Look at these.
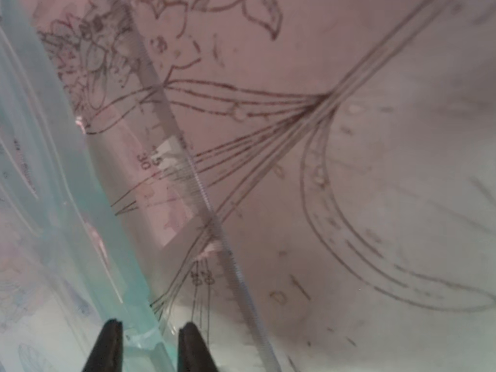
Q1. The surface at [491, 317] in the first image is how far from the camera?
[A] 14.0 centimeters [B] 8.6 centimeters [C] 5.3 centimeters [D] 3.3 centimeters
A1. [B] 8.6 centimeters

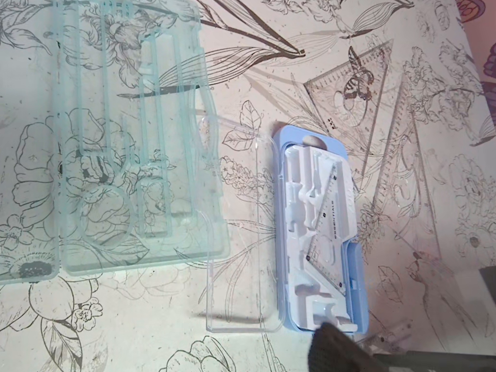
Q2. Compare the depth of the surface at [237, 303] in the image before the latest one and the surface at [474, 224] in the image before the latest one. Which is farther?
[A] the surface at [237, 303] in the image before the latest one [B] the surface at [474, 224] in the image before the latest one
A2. [A] the surface at [237, 303] in the image before the latest one

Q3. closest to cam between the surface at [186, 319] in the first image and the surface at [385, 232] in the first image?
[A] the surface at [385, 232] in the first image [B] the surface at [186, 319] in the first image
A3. [A] the surface at [385, 232] in the first image

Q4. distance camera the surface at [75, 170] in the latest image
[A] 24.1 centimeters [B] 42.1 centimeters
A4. [A] 24.1 centimeters

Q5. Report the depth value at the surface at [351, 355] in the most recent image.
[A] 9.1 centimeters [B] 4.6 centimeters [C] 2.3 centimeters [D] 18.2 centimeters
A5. [A] 9.1 centimeters

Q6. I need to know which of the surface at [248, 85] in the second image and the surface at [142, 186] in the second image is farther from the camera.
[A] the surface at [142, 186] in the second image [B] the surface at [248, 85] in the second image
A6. [B] the surface at [248, 85] in the second image

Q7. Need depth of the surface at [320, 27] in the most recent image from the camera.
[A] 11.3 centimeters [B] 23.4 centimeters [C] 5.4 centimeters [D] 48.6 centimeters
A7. [D] 48.6 centimeters

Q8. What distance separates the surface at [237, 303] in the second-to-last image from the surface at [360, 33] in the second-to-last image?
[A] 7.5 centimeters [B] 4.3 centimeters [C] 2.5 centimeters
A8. [A] 7.5 centimeters

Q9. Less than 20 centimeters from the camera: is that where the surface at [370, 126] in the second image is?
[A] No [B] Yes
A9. [A] No

